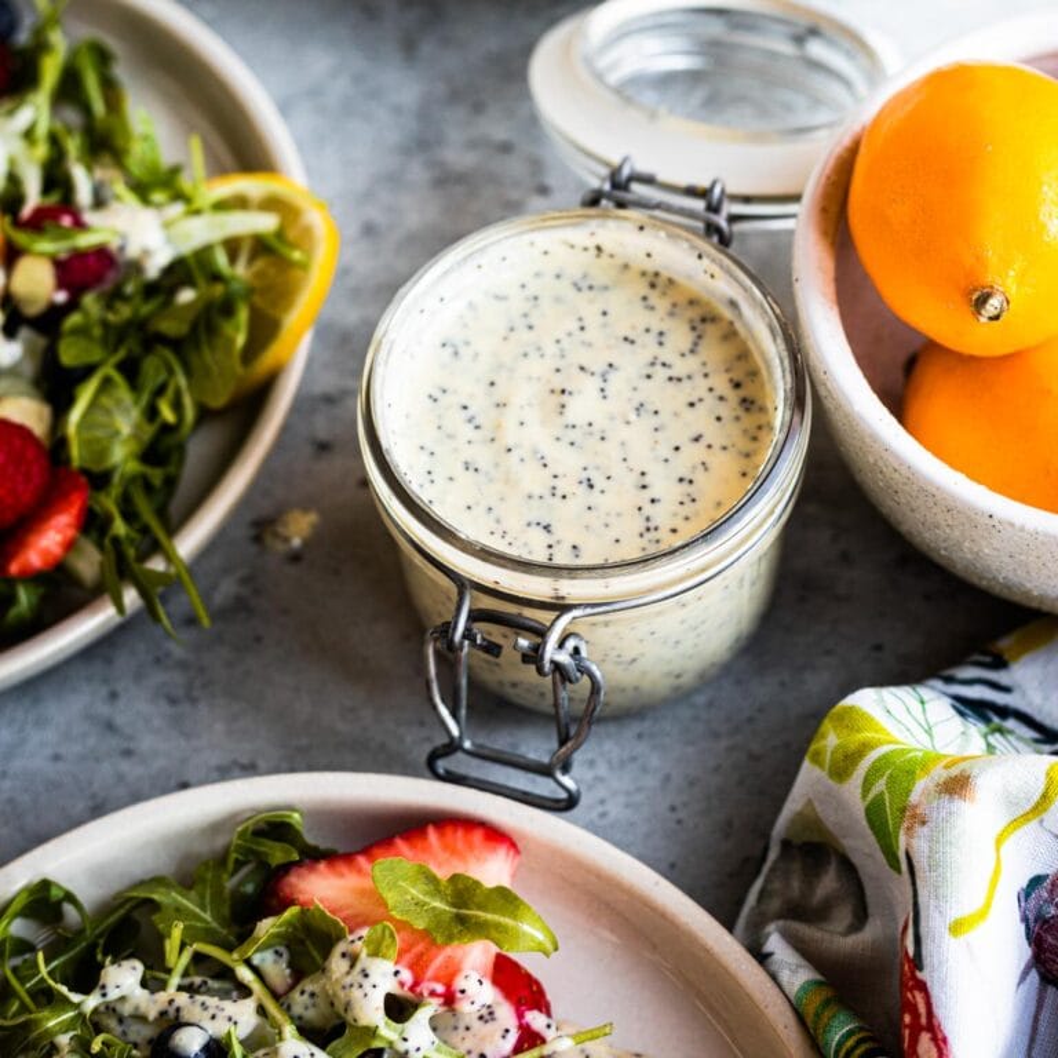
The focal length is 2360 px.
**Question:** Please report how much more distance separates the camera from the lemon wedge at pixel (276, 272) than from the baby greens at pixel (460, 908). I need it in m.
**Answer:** 0.101 meters

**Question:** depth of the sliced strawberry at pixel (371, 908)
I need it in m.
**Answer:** 0.465 meters

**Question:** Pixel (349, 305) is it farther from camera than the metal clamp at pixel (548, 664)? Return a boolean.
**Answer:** true

